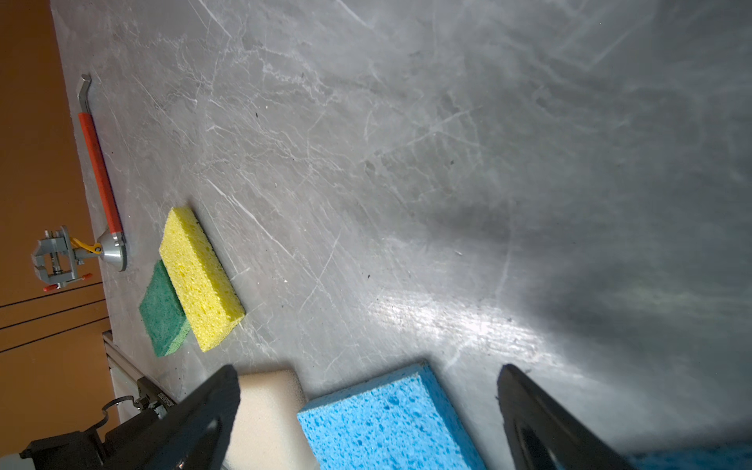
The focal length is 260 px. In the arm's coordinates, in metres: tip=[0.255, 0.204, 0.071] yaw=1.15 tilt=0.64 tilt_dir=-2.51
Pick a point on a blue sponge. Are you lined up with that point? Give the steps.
Blue sponge: at (387, 423)
Spot straight below the gripper: (430, 312)
Offset right in the image ≈ -0.018 m
Offset up in the image ≈ -0.064 m
Image right, in the arm's axes = (cos(yaw), sin(yaw)) = (cos(1.15), sin(1.15)) = (0.408, 0.913)
Image up, in the arm's axes = (-sin(yaw), cos(yaw)) = (-0.913, 0.408)
Move = offset right · image right + offset up · image up = -0.018 · (0.408, 0.913) + (-0.064) · (-0.913, 0.408) = (0.051, -0.043) m
Target = tip + move = (0.255, 0.204) + (0.051, -0.043) = (0.306, 0.161) m
Distance to move = √(0.051² + (-0.043)²) = 0.067 m
Lined up (within 0.02 m)? 0.067 ≥ 0.02, so no
